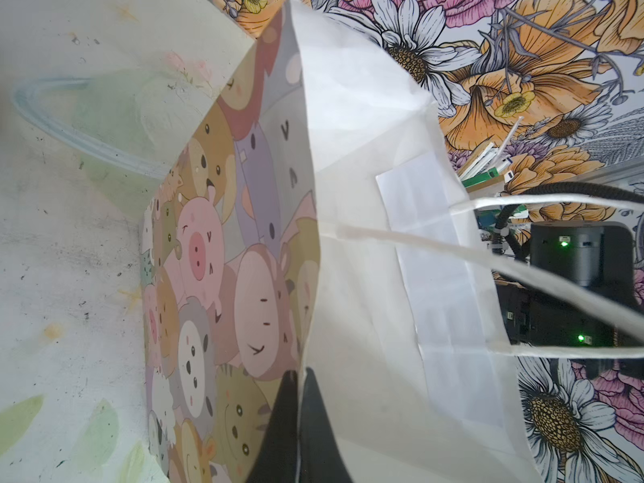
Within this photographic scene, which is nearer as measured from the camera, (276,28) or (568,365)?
(276,28)

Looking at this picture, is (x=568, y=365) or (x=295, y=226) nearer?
(x=295, y=226)

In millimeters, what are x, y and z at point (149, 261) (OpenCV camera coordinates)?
(-154, 17, 230)

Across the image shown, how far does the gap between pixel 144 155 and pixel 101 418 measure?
0.235 metres

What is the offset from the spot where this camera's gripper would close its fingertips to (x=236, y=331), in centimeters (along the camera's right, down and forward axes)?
(-3.1, -1.0, 2.4)

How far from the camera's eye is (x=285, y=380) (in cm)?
8.6

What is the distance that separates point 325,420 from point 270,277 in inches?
1.91

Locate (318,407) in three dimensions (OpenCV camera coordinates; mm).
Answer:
(-2, 43, 76)

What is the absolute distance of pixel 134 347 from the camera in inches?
9.45

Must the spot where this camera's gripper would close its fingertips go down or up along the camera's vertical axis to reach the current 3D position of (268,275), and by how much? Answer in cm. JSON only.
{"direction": "up", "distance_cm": 3.6}

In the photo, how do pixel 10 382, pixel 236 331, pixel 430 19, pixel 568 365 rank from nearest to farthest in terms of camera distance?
pixel 236 331, pixel 10 382, pixel 430 19, pixel 568 365

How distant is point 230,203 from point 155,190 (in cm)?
21.1

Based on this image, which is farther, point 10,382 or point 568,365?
point 568,365

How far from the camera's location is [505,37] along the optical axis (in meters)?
0.472

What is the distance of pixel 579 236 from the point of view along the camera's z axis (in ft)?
0.892

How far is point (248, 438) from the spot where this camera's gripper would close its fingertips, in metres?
0.039

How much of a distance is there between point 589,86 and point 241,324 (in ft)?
2.427

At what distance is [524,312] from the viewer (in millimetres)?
301

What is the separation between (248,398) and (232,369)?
0.016 m

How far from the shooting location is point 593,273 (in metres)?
0.270

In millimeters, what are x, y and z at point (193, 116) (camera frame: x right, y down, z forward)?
(-166, -150, 331)

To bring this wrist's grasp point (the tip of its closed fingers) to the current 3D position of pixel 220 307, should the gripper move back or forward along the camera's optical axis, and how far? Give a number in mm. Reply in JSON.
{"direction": "forward", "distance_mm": 36}

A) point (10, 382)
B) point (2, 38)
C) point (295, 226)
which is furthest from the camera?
point (2, 38)

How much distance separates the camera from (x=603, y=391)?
2.064 feet

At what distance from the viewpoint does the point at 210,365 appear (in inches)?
5.54

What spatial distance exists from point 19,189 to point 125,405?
19.5cm

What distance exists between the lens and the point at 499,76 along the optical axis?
1.748 ft
